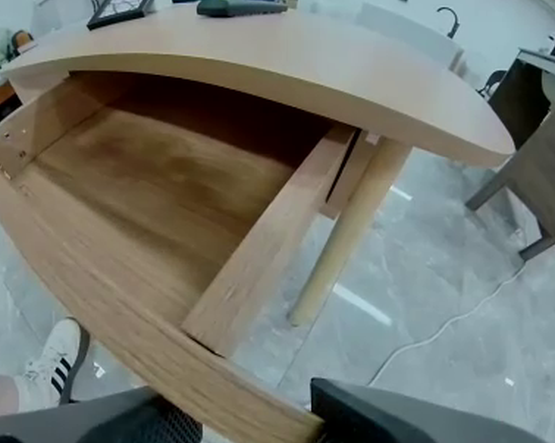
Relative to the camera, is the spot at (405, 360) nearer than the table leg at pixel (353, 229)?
no

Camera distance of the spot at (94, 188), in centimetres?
around 14.4 cm

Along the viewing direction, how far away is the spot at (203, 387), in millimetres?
around 50 mm

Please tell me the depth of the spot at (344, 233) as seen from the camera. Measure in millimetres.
around 241 mm

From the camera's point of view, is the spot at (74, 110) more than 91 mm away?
yes

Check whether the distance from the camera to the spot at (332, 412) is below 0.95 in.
no

